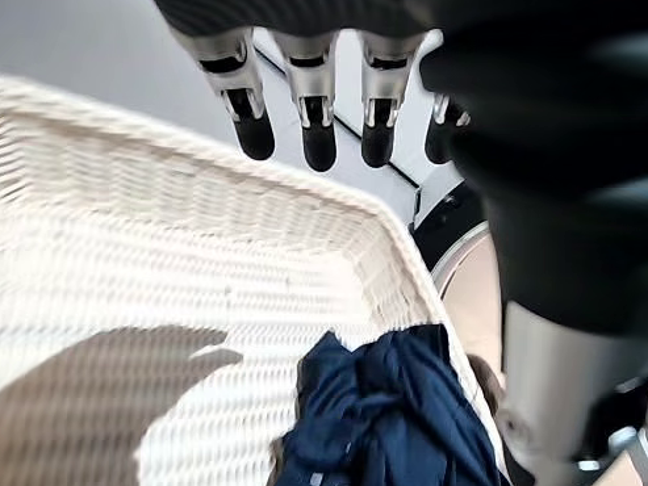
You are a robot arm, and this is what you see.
1. depth from camera for pixel <288, 355>
Approx. 28.2 cm
2. depth from camera for pixel <370, 350>
Approx. 29.4 cm
3. depth from camera for pixel <636, 110>
Approx. 4.5 cm
4. depth from camera for pixel <276, 426>
Approx. 24.3 cm
